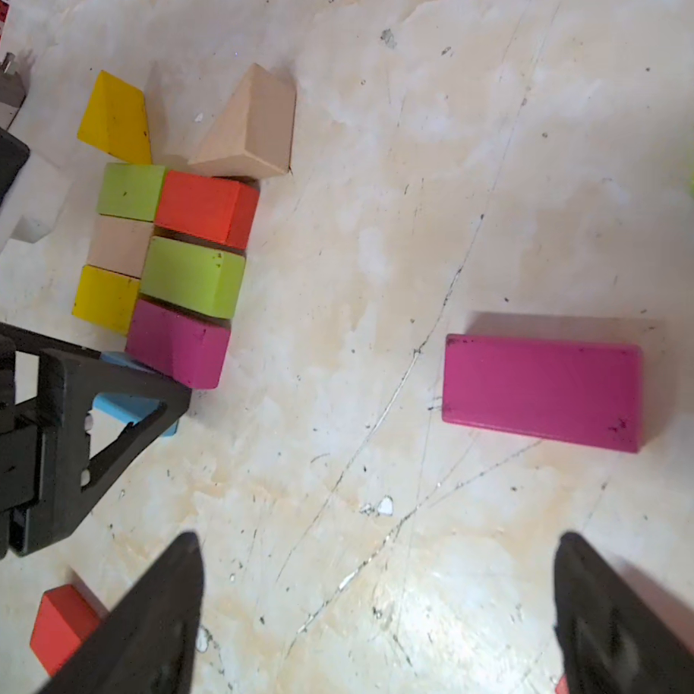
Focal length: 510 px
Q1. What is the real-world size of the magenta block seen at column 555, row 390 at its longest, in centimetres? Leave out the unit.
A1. 5.9

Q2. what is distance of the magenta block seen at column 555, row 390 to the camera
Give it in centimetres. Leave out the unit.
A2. 15.5

